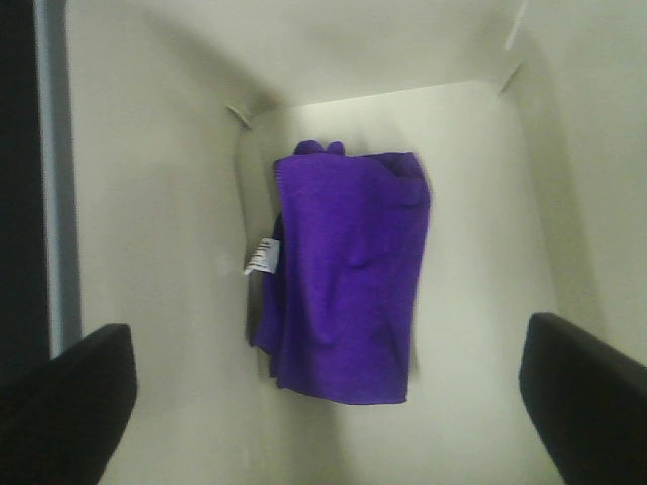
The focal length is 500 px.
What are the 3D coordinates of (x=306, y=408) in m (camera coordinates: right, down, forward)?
(-0.014, 0.151, 0.418)

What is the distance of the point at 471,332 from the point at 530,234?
9.7 centimetres

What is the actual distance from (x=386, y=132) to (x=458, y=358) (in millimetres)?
203

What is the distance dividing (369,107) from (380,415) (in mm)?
266

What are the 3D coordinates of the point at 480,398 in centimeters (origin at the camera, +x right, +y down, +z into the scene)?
(12.5, 13.9, 40.7)

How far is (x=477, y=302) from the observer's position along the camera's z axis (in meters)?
0.420

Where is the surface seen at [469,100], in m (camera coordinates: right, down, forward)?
(0.130, -0.111, 0.453)

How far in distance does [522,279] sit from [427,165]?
124 millimetres

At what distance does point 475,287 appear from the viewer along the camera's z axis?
423 millimetres

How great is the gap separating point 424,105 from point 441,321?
0.191 m

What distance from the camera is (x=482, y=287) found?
0.422m

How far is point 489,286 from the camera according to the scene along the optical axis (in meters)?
0.422

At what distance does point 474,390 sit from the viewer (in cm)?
40.8

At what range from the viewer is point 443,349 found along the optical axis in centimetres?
41.6

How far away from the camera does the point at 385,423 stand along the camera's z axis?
1.345ft

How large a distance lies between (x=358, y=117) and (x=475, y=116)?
0.104 m

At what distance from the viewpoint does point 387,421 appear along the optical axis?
410mm

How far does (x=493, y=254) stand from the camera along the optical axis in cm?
42.6
